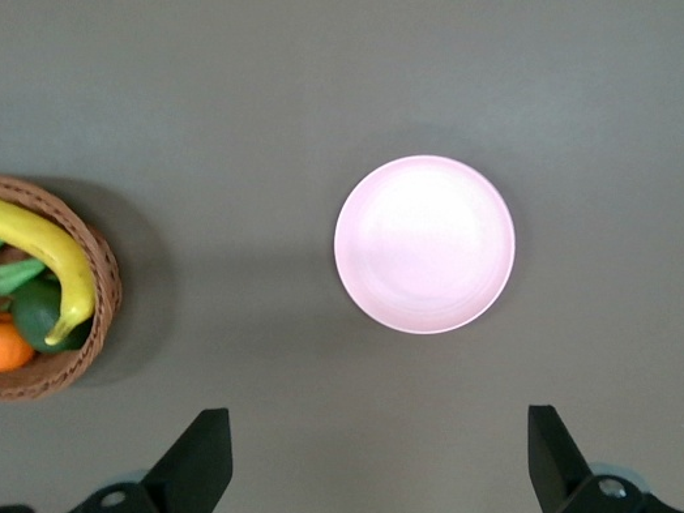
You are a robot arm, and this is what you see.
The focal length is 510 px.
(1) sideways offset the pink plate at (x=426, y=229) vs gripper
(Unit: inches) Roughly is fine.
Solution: About 1 inch to the right, I think.
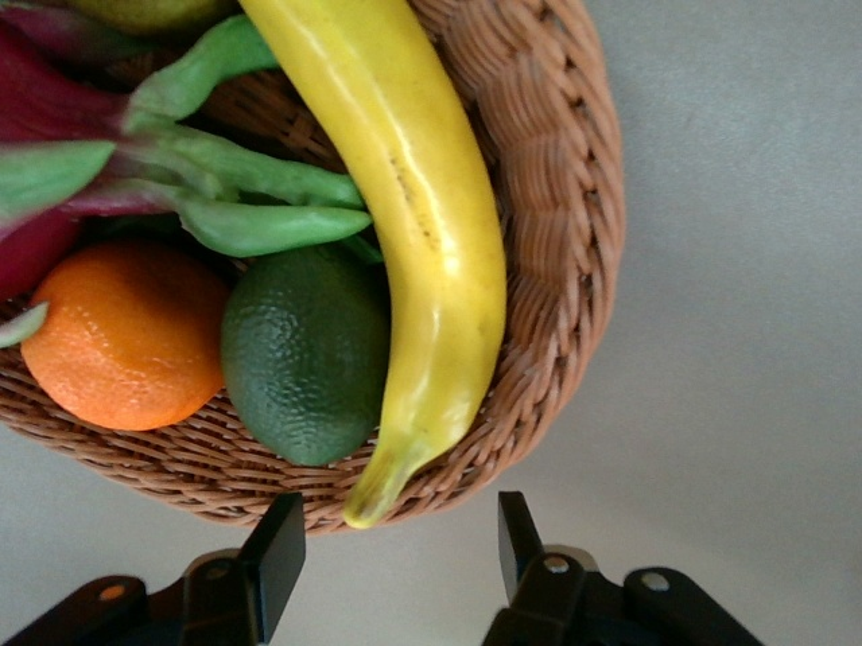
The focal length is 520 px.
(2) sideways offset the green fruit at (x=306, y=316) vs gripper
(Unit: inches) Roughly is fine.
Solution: About 1 inch to the left, I think.
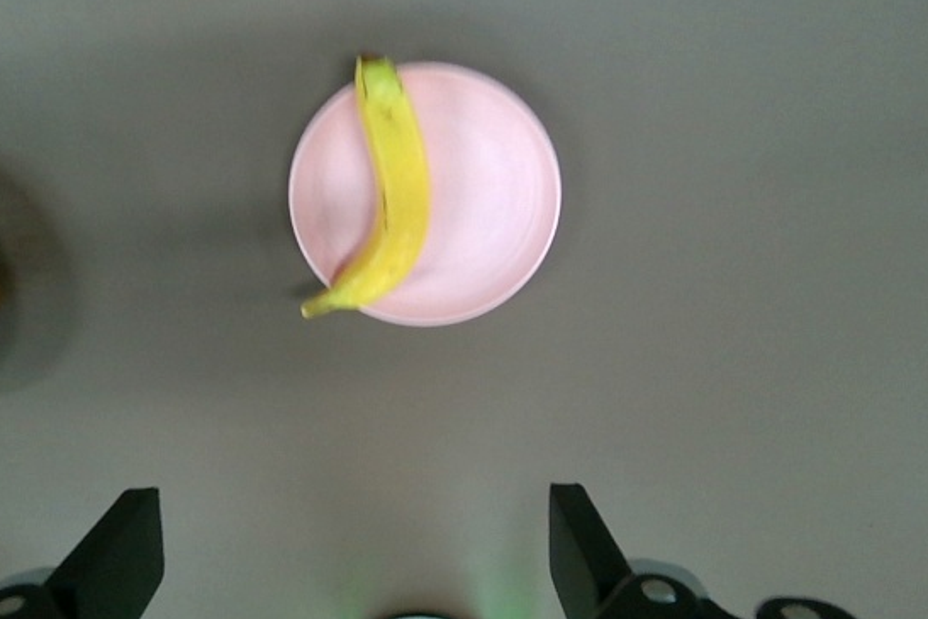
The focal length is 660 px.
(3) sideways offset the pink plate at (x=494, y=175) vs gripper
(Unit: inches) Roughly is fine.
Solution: About 3 inches to the right, I think.
